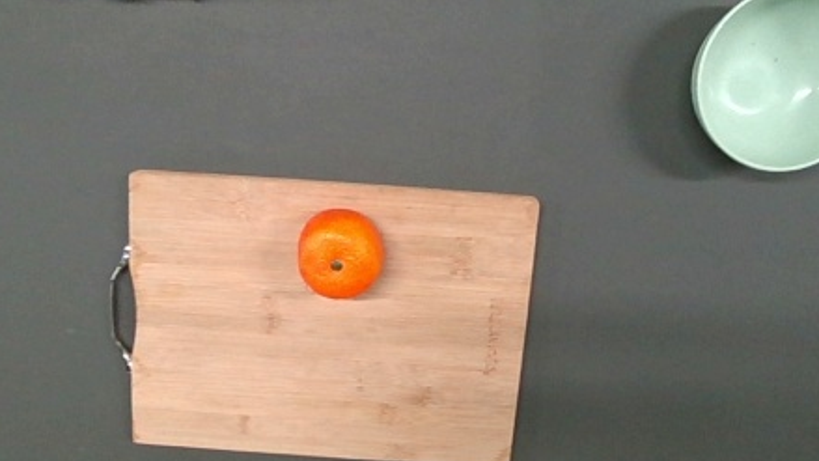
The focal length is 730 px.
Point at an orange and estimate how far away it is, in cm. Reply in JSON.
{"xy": [342, 254], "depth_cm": 53.4}
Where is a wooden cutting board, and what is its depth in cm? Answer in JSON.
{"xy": [250, 363], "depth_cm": 61.3}
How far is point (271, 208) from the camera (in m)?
0.58
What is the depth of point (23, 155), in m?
0.59
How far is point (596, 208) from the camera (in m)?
0.59
